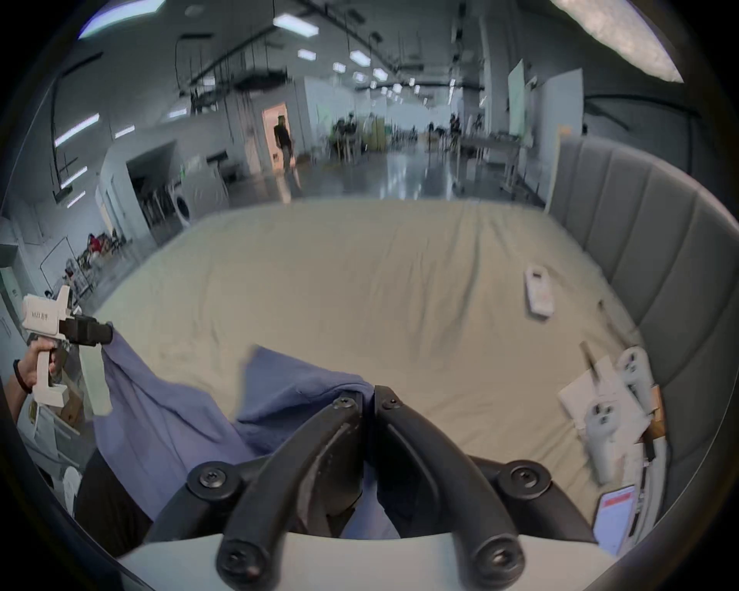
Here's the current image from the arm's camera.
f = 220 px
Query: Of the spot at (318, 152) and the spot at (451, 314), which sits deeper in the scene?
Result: The spot at (318, 152)
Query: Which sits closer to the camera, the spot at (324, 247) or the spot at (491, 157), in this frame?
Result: The spot at (324, 247)
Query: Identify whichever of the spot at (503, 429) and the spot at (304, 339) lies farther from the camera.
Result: The spot at (304, 339)
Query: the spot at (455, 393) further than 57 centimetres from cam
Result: Nope
